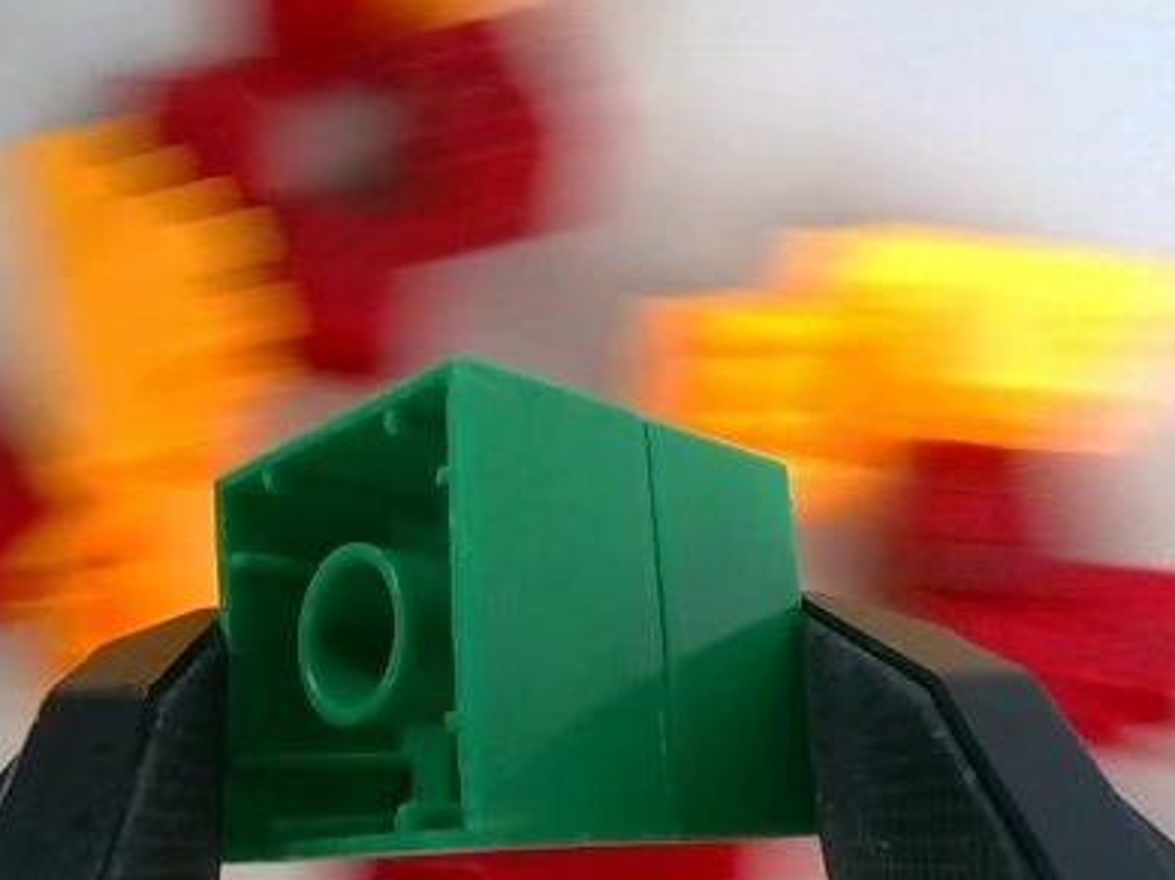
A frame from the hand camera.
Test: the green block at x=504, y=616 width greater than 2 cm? yes
